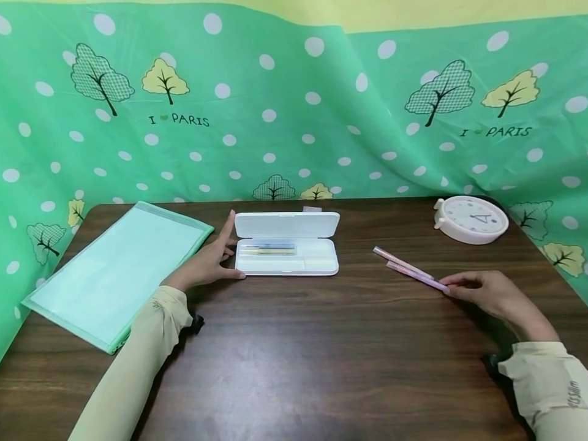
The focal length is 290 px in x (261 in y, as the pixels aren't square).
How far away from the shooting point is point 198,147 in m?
0.564

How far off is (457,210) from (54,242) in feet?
2.928

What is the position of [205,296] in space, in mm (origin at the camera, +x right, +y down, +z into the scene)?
(-169, 162, 531)

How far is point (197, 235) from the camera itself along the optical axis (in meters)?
0.613

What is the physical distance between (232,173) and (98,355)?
1.484 feet

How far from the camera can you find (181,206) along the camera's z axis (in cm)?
70.5

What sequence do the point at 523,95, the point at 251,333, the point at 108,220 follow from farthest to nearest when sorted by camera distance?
the point at 108,220 > the point at 523,95 > the point at 251,333

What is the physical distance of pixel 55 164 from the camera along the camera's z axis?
1.717ft

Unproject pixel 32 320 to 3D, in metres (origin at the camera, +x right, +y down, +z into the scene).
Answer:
(-0.480, 0.206, 0.462)

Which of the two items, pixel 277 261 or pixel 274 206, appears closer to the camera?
pixel 277 261

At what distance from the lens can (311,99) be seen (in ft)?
1.592

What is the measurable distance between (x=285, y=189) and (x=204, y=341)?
1.327 ft

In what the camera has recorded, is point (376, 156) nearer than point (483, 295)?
No

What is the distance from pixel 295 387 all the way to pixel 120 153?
58.7 centimetres

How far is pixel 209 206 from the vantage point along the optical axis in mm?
710

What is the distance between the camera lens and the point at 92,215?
25.56 inches

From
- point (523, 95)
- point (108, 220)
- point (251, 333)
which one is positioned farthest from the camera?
point (108, 220)

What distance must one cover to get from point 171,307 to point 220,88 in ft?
1.325

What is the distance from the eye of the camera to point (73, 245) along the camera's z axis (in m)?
0.578

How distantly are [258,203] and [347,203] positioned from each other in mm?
221

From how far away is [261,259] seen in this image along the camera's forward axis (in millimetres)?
575

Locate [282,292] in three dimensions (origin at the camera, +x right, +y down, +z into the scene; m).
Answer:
(-0.023, 0.151, 0.539)

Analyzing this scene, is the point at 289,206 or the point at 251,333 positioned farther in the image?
the point at 289,206
